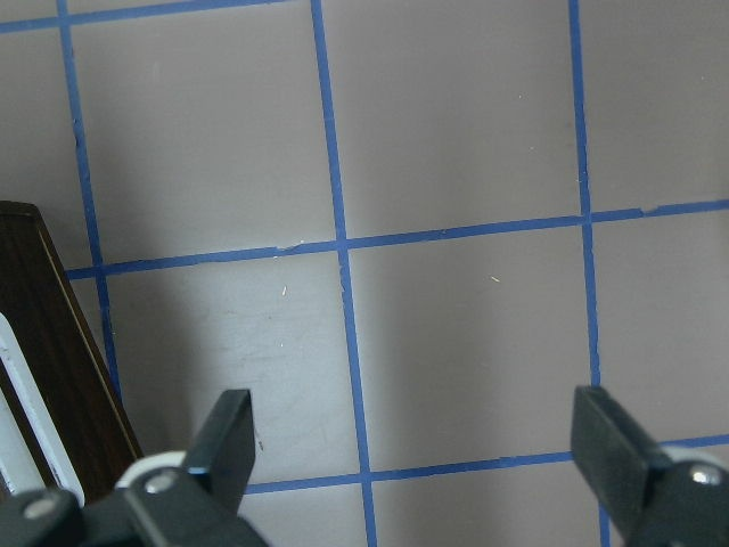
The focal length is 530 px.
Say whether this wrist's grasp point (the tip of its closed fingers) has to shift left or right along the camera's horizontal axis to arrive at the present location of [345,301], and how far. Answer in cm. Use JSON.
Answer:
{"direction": "left", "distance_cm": 3.9}

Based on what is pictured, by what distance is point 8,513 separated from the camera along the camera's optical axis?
0.091 meters

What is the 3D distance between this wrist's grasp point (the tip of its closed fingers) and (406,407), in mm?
382

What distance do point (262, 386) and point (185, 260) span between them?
144 mm

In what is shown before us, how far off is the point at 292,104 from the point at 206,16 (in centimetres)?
11.1

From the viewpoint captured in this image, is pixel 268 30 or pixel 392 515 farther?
pixel 392 515

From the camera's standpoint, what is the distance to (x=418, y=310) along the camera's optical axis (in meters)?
0.520

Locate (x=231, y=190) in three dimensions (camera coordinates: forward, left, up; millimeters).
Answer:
(507, 135, 77)

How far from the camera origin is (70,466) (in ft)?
1.215

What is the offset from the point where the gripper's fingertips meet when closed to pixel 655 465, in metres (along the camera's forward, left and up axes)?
(-0.051, -0.046, -0.001)

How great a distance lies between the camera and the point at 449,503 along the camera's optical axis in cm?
53.8

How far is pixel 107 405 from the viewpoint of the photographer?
500 mm

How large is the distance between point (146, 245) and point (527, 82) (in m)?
0.393

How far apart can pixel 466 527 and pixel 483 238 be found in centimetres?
29.3

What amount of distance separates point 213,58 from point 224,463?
463 mm

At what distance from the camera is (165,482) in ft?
0.325

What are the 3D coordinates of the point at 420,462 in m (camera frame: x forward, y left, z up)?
(0.534, -0.047, -0.191)

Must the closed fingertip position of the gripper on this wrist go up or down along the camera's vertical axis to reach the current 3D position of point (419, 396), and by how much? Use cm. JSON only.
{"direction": "down", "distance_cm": 8.4}

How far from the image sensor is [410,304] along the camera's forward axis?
519 mm

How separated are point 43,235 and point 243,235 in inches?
7.33

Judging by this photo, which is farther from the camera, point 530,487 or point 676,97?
point 530,487

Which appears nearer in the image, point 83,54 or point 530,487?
point 83,54

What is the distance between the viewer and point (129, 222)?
1.670 ft

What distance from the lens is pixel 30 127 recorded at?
1.638 ft

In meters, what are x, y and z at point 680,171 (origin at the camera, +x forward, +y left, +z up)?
(0.508, -0.293, 0.096)
